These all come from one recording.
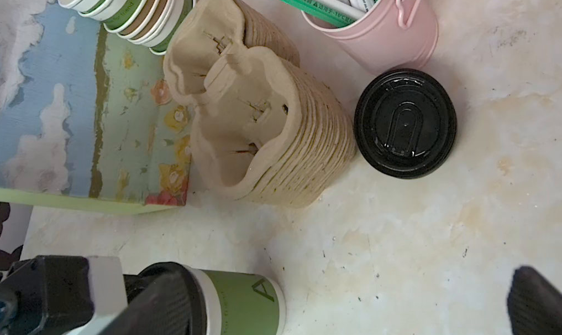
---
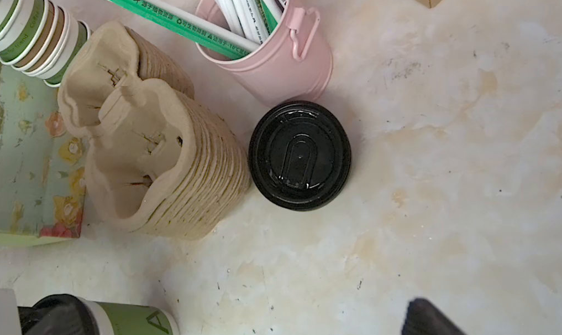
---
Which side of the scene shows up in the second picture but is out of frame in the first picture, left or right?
right
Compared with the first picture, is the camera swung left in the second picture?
no
